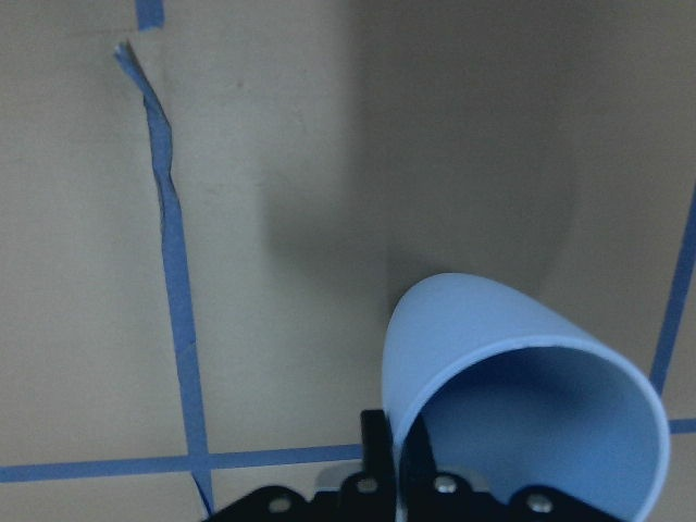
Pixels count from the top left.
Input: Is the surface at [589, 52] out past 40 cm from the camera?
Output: no
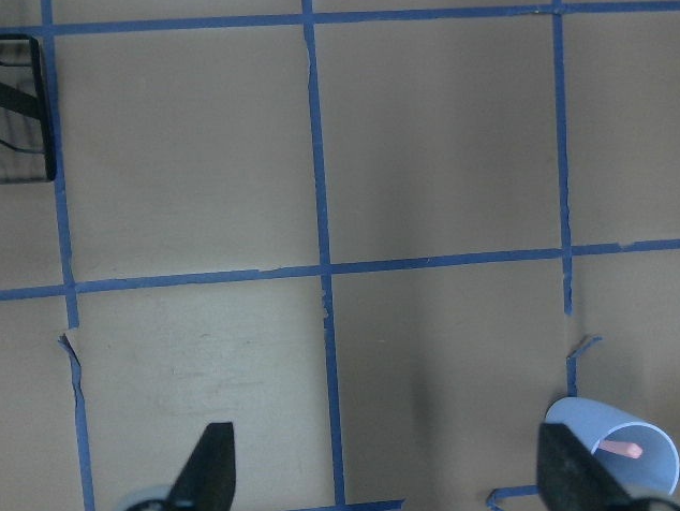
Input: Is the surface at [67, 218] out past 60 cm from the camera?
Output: no
